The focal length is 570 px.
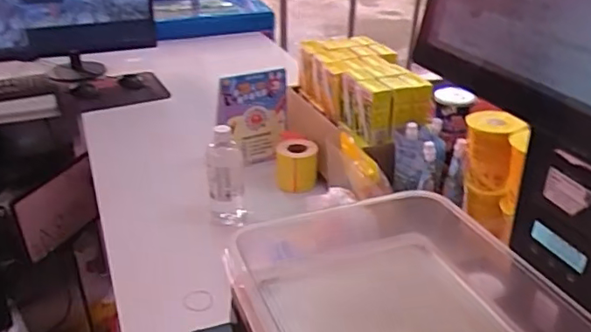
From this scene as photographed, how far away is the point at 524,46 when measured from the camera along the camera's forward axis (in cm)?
47.3

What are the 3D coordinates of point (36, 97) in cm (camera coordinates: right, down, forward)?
(-70.9, -18.8, 156.6)

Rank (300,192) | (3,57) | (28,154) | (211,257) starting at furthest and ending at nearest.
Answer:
(28,154), (3,57), (300,192), (211,257)

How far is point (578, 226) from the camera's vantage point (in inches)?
20.18

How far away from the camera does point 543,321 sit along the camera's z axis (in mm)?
574

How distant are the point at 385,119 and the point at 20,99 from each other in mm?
1050

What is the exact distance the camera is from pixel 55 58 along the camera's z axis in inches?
68.38

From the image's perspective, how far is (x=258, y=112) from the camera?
3.841ft

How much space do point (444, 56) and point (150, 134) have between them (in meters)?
1.000

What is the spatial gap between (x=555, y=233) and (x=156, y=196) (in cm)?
89.0

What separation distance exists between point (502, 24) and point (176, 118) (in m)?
1.090

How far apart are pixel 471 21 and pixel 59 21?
1.491 m

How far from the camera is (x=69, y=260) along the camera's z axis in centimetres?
171.8

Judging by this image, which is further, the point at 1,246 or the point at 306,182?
the point at 1,246

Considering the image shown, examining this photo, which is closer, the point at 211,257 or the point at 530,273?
the point at 530,273

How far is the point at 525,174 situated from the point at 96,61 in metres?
1.517

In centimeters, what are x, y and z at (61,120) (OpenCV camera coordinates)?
(-63.9, -12.5, 156.6)

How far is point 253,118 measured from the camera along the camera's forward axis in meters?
1.178

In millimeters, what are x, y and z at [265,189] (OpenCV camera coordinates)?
(-60, 46, 1149)

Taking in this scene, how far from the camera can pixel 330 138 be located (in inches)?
43.12

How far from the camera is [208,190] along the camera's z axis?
1032 millimetres

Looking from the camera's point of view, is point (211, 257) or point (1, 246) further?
point (1, 246)

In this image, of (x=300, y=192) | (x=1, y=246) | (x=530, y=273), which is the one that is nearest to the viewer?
(x=530, y=273)
